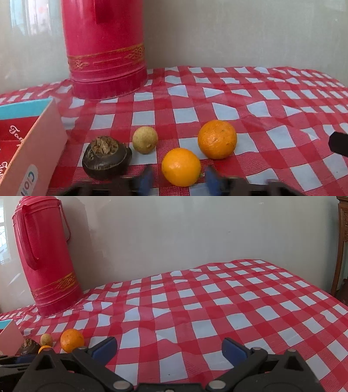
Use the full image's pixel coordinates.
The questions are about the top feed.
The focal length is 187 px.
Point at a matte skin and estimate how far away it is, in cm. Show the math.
Location: (145, 140)
Edges: (145, 126), (145, 154)
Size in pixels = 154 − 126 = 28 px
True size ≈ 2.8 cm
Depth = focal length × true size / size in pixels = 187 × 2.8 / 28 = 18.7 cm
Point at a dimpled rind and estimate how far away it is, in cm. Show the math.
Location: (217, 139)
Edges: (197, 139), (237, 139)
Size in pixels = 237 − 197 = 40 px
True size ≈ 3.8 cm
Depth = focal length × true size / size in pixels = 187 × 3.8 / 40 = 17.8 cm
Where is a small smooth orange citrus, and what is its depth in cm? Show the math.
Location: (182, 166)
Edges: (166, 153), (196, 182)
Size in pixels = √((196 − 166)² + (182 − 153)²) = 42 px
True size ≈ 3.4 cm
Depth = focal length × true size / size in pixels = 187 × 3.4 / 42 = 15.1 cm
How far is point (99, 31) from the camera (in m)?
0.227
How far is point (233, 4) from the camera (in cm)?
35.6
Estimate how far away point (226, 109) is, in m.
0.253
